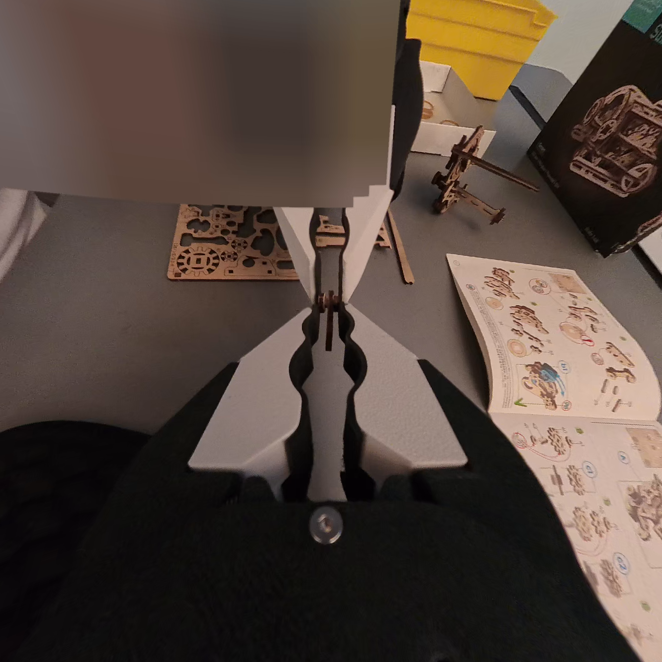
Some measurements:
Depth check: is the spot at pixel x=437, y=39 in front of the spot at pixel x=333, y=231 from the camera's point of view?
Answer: no
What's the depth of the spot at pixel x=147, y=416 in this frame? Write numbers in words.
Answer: sixteen centimetres
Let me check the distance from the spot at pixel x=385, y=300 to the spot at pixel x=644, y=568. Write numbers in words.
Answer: twenty-two centimetres
